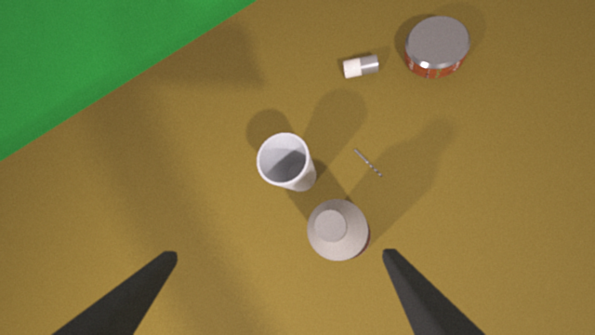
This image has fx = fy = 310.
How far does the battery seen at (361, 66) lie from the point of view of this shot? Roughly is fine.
It's 47 centimetres away.

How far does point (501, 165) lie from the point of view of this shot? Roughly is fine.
It's 40 centimetres away.

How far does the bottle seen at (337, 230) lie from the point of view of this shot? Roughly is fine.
It's 29 centimetres away.

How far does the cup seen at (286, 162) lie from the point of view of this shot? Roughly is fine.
It's 46 centimetres away.

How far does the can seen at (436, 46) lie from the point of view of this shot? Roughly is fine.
It's 43 centimetres away.

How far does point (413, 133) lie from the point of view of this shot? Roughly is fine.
It's 44 centimetres away.

